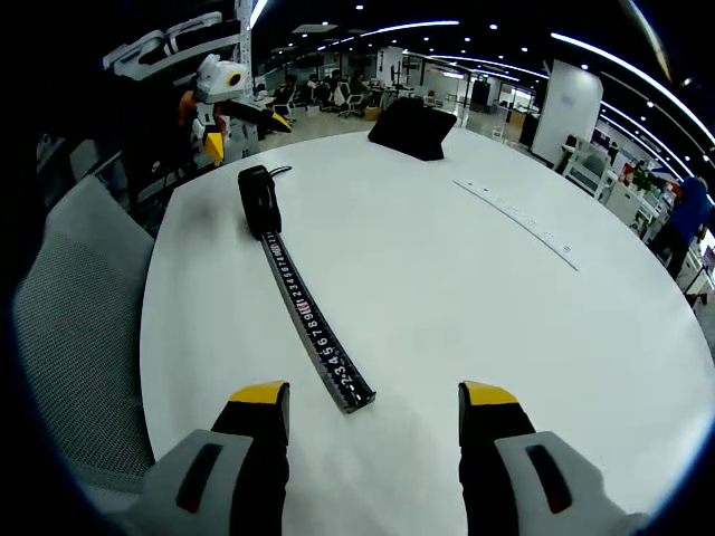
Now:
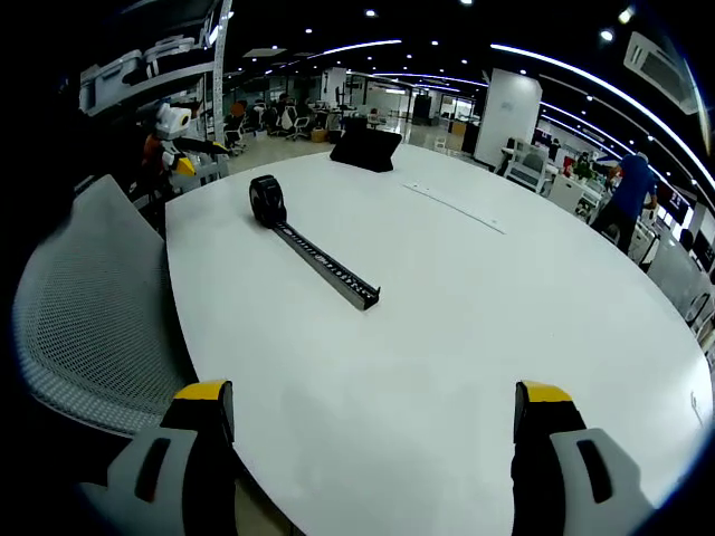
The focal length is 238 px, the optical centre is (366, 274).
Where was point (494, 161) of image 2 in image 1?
[552, 157]
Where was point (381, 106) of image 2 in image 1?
[438, 89]
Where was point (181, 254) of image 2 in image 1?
[165, 260]
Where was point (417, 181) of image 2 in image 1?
[472, 176]
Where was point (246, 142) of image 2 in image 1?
[296, 116]
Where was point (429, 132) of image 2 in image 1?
[487, 120]
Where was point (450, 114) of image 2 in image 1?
[509, 103]
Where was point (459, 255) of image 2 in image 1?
[518, 307]
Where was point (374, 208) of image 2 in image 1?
[410, 213]
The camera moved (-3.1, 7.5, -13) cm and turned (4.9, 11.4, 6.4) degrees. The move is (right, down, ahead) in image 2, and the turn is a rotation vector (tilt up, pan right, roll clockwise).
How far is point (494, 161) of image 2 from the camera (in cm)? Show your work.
Same point in image 1: (552, 157)
Lens distortion: too large to triangulate
Depth ≈ 462.8 cm
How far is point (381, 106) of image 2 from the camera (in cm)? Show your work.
Same point in image 1: (438, 89)
Lens distortion: too large to triangulate
Depth ≈ 504.3 cm
